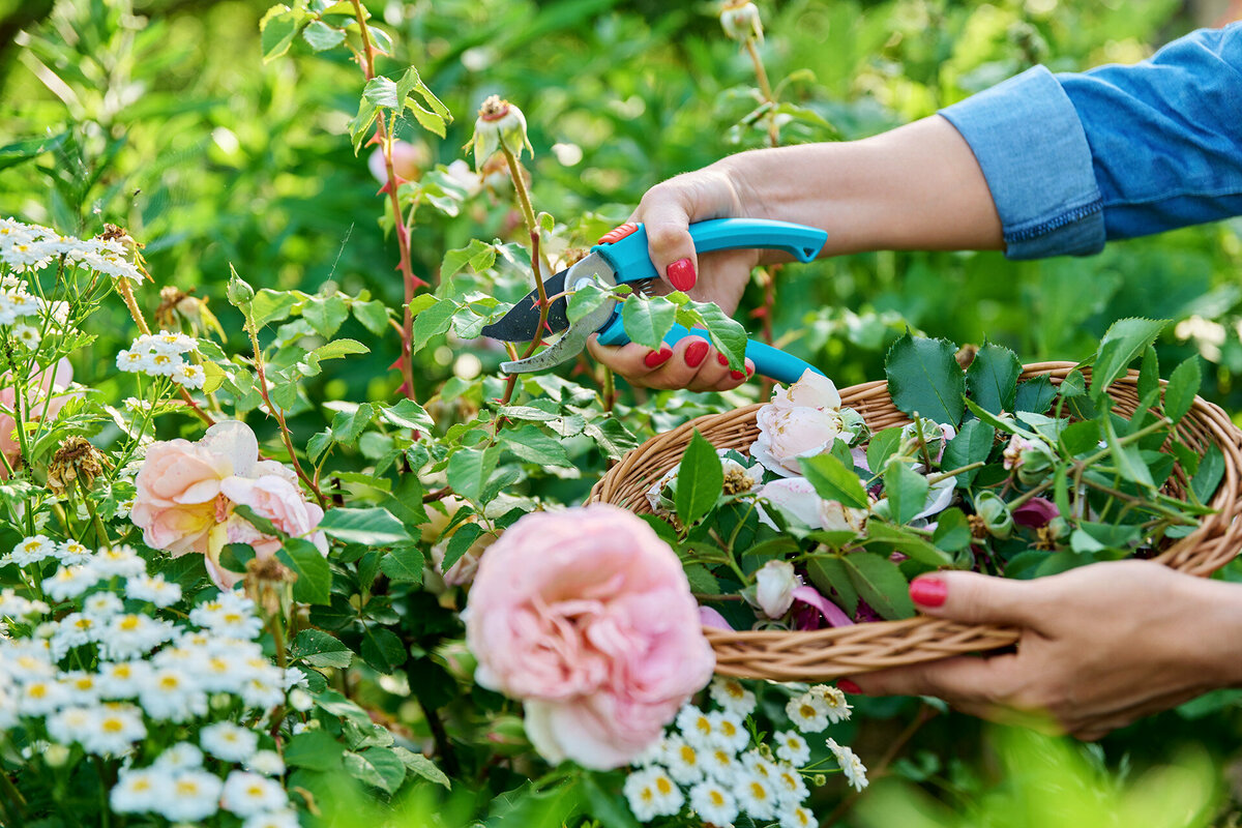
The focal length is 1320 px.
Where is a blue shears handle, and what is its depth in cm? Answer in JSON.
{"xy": [710, 241], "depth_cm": 75.9}
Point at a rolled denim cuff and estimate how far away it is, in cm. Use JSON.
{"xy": [1035, 166], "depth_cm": 84.1}
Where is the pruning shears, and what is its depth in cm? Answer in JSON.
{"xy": [639, 275], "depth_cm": 73.4}
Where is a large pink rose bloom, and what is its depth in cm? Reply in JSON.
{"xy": [588, 633], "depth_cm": 52.3}
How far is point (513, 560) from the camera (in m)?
0.518
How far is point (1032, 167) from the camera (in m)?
0.842
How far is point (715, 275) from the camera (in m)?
0.843
